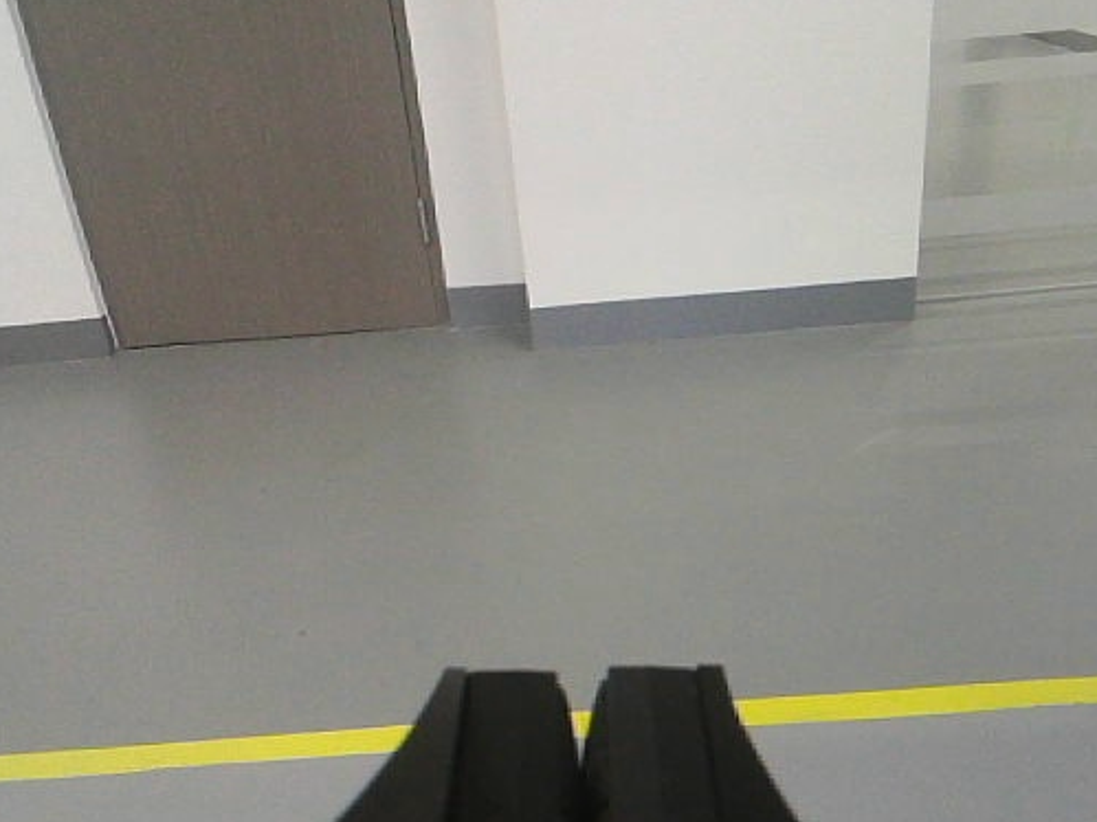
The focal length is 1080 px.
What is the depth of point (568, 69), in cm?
240.9
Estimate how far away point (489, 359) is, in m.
2.628
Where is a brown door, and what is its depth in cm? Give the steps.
Position in the image: (238, 163)
Endpoints: (67, 169), (422, 142)
Size in the image = √((422 - 67)² + (169 - 142)²) = 356 px
True size ≈ 87.2 cm
Distance = focal length × true size / size in the image = 1080 × 87.2 / 356 = 264.5 cm
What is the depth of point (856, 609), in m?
1.593
